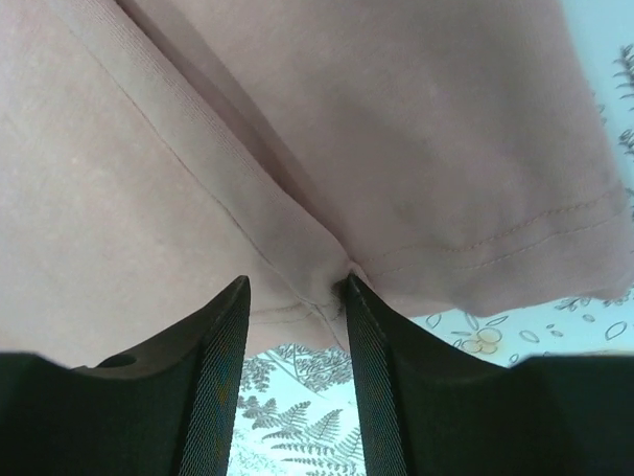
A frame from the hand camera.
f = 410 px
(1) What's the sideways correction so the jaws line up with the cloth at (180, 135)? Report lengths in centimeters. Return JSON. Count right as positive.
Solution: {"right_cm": -3.7}
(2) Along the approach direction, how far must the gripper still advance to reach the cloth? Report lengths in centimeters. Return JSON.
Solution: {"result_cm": 2.5}
